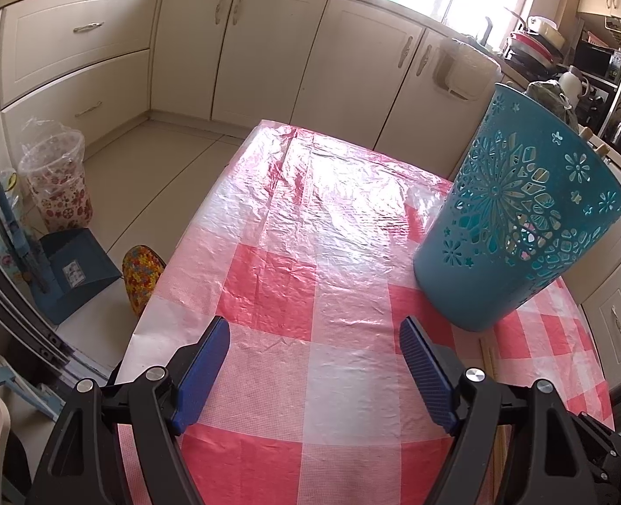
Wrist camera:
distance between the worktop seen at (315,271) and the pale tiled floor seen at (153,166): 98.2 cm
distance between the chopsticks seen at (490,358) and the basket seen at (516,223): 11.5 cm
distance between the spot at pixel (171,375) and the spot at pixel (297,161): 23.6 cm
distance between the spot at pixel (366,63) and the spot at pixel (338,454): 108.5 cm
